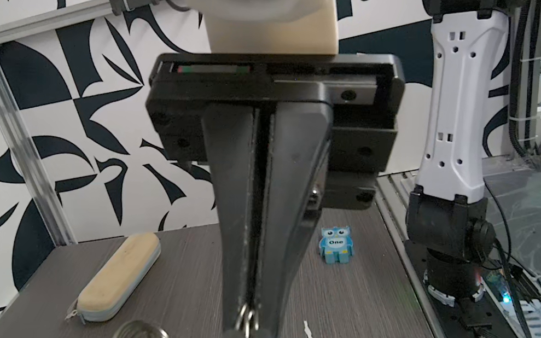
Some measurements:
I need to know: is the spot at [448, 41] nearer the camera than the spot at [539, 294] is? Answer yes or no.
Yes

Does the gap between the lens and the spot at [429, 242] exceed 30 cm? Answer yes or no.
Yes

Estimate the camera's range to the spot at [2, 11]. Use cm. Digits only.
66.9

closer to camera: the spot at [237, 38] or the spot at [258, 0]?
spot at [258, 0]

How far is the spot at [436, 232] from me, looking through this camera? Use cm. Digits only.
45.7

